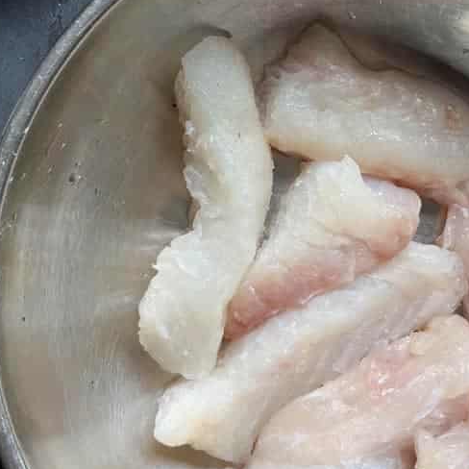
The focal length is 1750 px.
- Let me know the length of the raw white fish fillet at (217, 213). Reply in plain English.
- Roughly 0.094 m.
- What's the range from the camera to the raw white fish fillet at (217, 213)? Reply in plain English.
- Somewhere near 0.499 m.
